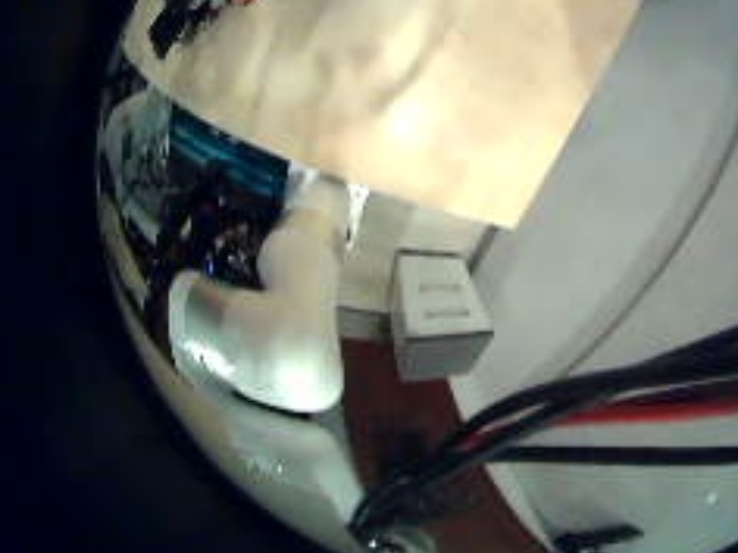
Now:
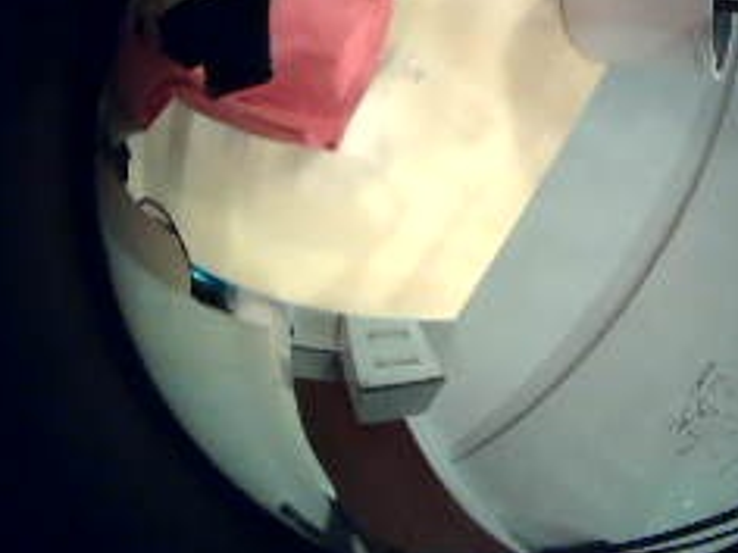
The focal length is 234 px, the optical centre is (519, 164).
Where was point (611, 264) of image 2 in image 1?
[663, 205]
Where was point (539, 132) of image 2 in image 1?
[593, 39]
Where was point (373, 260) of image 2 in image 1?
[444, 142]
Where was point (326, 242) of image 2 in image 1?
[404, 116]
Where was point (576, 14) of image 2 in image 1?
out of view
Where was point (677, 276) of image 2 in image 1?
[730, 213]
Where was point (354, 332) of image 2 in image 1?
[406, 283]
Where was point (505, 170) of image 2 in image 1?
[562, 70]
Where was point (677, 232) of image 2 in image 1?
[728, 169]
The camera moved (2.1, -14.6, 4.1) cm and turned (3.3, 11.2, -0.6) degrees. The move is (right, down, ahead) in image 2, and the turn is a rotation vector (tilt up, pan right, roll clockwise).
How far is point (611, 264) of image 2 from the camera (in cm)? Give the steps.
Same point in image 1: (663, 205)
Lens distortion: too large to triangulate
Estimated depth ≈ 68.5 cm
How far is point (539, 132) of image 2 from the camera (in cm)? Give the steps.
Same point in image 1: (593, 39)
Lens distortion: too large to triangulate
Estimated depth ≈ 36.9 cm
